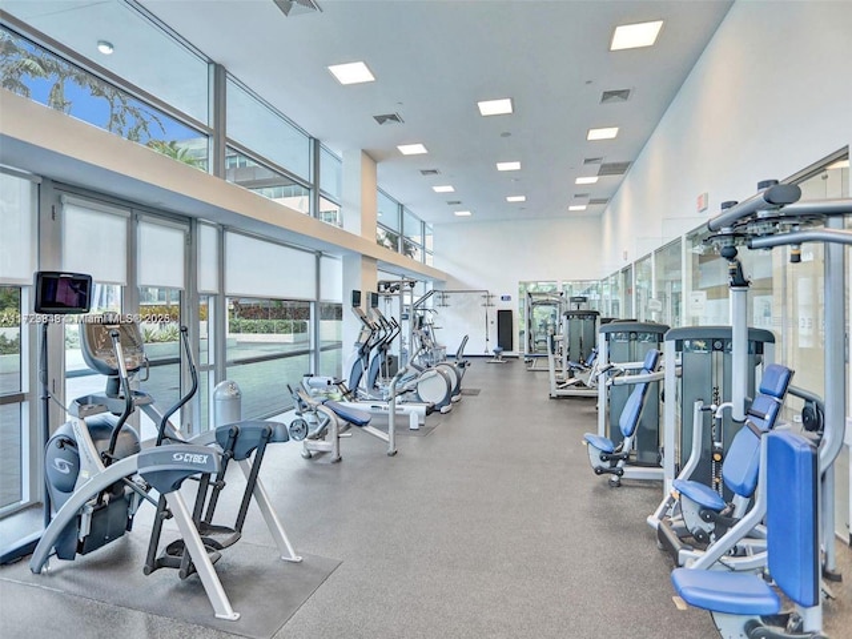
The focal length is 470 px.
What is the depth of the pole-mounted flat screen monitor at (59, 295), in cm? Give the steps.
Opposite edges: (34, 292), (92, 292)
Real span ≈ 31.2 cm
Span in the image = 92 − 34 = 58 px
Depth = focal length × real span / span in the image = 470 × 31.2 / 58 = 252.8 cm
